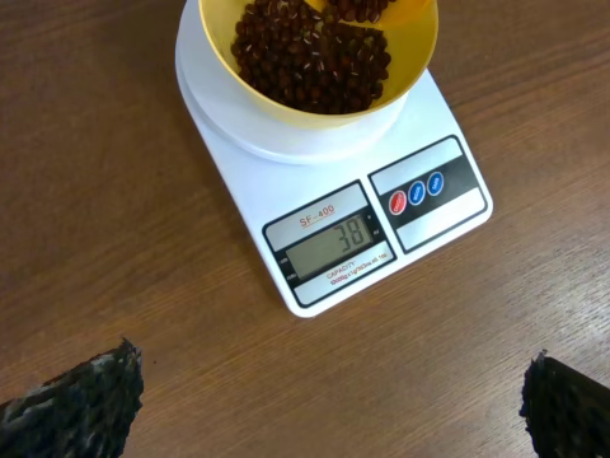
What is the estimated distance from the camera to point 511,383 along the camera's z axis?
267 mm

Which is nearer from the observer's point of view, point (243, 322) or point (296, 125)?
point (296, 125)

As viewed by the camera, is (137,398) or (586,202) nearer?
(137,398)

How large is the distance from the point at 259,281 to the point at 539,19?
0.295 m

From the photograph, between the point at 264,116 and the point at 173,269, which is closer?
the point at 264,116

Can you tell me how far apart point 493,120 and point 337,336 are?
0.193 metres

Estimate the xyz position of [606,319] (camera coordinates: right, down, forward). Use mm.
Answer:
(218, 66, 279)

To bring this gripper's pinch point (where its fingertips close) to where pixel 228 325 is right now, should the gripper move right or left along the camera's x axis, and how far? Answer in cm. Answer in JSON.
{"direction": "left", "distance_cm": 5.4}

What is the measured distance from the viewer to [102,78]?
0.276m

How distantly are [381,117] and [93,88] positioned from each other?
0.608 ft

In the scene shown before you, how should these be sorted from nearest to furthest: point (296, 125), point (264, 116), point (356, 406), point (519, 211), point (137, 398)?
point (137, 398)
point (296, 125)
point (264, 116)
point (356, 406)
point (519, 211)

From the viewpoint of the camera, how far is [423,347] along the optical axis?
0.266 meters

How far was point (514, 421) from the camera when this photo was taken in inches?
10.38

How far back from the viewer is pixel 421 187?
261mm

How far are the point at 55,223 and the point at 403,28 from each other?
0.237 m

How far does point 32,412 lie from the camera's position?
6.8 cm

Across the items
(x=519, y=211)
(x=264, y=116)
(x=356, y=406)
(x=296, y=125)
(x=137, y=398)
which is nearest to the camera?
(x=137, y=398)

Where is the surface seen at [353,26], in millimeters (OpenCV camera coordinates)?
(30, -123, 248)

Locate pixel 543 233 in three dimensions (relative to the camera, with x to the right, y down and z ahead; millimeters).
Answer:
(172, 3, 284)

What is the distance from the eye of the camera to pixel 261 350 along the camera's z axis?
259 millimetres

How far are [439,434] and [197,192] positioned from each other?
0.722 ft

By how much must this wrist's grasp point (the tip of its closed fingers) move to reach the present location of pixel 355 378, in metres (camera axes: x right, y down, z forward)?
(0.025, 0.061, 0.165)

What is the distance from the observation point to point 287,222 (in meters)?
0.249

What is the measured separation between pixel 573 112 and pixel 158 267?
0.320 metres

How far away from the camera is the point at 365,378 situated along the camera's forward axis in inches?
10.27

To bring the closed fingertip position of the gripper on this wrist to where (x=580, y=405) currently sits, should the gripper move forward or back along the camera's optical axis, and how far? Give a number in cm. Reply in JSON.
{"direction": "back", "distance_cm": 2.1}

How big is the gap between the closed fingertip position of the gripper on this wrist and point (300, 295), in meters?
0.154
